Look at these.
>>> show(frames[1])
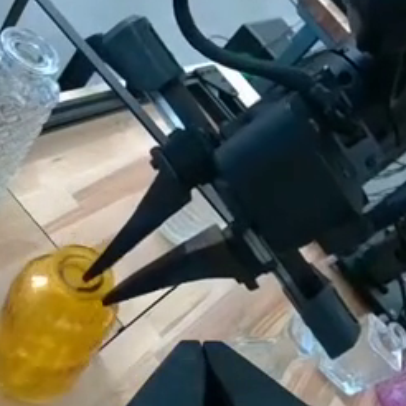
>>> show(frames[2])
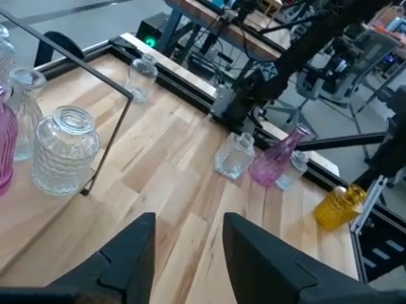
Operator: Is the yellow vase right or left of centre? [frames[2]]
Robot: right
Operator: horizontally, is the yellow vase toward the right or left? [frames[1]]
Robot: left
